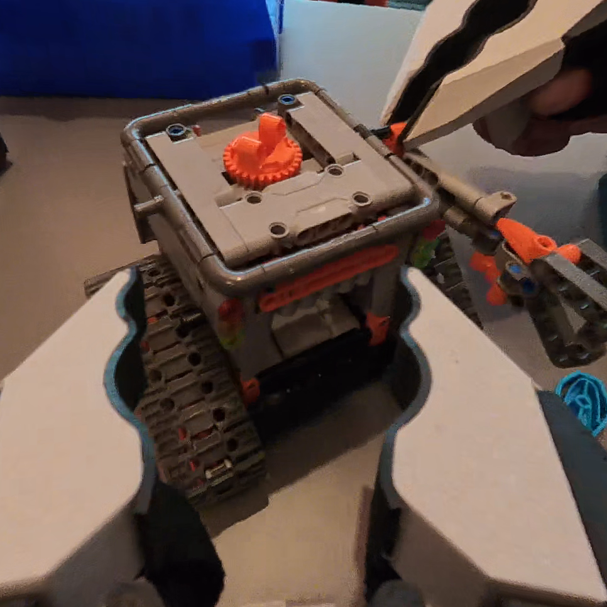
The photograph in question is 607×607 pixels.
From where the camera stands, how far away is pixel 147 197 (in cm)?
18.2

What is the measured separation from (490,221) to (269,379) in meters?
0.104

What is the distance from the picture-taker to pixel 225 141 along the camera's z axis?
0.197 meters

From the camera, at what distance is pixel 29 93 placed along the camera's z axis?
40.5 cm

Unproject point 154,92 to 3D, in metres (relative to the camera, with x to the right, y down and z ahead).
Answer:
(-0.121, -0.169, 0.405)

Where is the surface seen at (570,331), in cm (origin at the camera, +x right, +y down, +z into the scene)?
(8.1, 0.9, 16.1)

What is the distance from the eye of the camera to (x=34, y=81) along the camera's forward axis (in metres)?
0.395

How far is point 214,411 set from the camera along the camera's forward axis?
19.6 centimetres

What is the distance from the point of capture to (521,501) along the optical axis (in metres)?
0.072

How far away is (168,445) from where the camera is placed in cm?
18.6

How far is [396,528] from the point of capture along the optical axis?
0.230 feet

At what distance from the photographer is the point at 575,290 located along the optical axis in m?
0.160

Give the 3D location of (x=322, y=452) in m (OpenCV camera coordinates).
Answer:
(0.008, 0.070, 0.238)

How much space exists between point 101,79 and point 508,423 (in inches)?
16.33
